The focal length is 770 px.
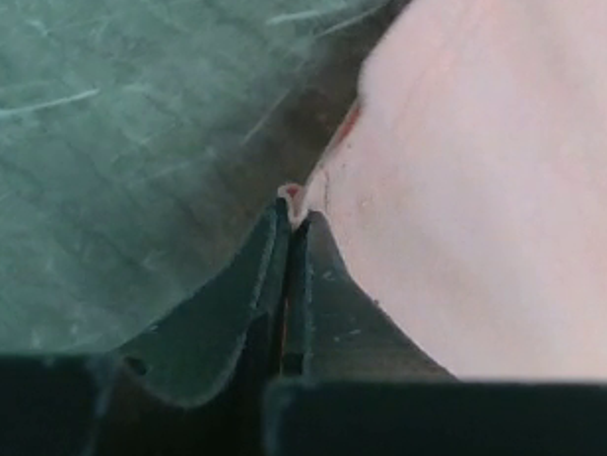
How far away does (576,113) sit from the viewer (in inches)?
10.24

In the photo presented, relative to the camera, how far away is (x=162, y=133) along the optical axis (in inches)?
7.93

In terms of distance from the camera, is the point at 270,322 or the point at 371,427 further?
the point at 270,322

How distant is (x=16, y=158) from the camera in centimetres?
18.8

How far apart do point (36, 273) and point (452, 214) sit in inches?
5.03

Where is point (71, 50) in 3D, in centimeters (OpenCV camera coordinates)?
(-5.6, -4.3, 18.5)

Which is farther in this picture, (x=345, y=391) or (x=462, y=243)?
(x=462, y=243)

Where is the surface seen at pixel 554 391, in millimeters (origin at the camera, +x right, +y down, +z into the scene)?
(11, 7, 34)

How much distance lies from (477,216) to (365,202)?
0.045 metres

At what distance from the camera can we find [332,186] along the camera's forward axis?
0.226 m

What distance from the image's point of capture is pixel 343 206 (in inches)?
9.07

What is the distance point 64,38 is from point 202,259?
71 millimetres

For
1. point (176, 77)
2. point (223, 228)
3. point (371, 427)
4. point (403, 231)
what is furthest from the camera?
point (403, 231)

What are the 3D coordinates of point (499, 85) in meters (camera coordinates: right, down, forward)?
(0.063, -0.045, 0.242)

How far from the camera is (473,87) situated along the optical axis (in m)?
0.239

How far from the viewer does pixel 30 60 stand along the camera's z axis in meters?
0.182

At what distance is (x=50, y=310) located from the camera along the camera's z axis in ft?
0.670

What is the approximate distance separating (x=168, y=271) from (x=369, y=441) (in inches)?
7.34

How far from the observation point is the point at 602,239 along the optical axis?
28.6 centimetres

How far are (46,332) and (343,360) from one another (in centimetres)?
14.4

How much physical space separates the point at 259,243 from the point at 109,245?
0.303ft

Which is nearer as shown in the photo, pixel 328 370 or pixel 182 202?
pixel 328 370

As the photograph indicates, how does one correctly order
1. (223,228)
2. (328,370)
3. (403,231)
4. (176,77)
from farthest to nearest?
1. (403,231)
2. (223,228)
3. (176,77)
4. (328,370)
